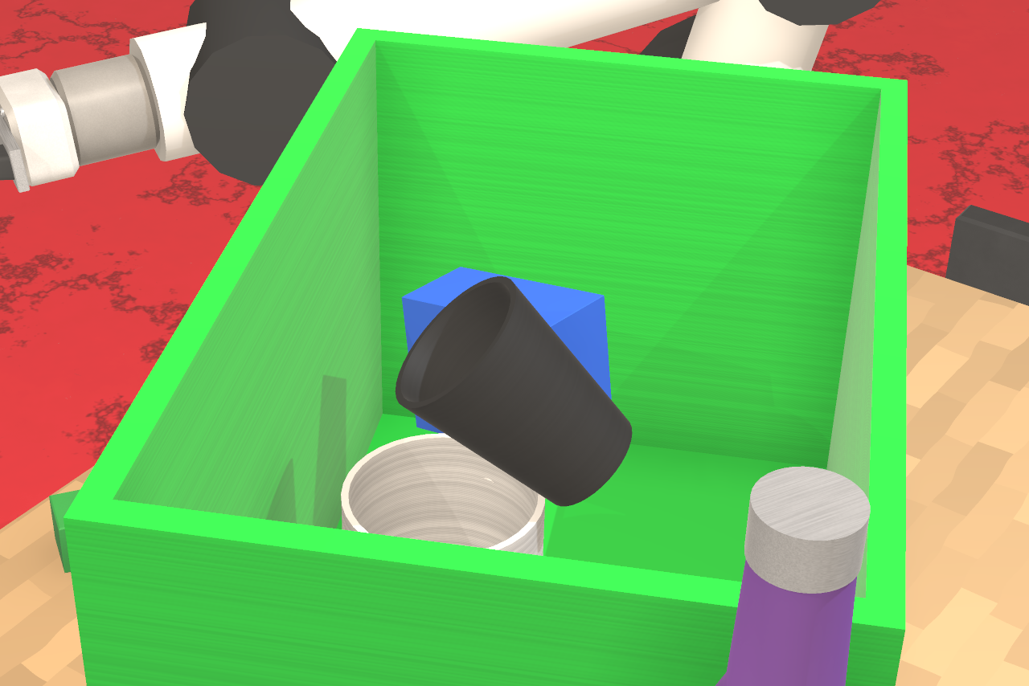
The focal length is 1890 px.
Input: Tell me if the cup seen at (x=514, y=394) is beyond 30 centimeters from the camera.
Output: Yes.
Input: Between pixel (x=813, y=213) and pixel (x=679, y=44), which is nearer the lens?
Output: Pixel (x=813, y=213).
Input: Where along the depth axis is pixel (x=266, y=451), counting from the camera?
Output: 78.0 centimeters.
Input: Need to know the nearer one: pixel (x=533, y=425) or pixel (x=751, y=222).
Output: Pixel (x=533, y=425).
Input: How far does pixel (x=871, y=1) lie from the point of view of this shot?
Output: 99.3 centimeters.
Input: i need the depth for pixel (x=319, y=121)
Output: 82.0 centimeters.
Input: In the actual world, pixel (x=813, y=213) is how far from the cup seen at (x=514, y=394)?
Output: 24.6 centimeters.
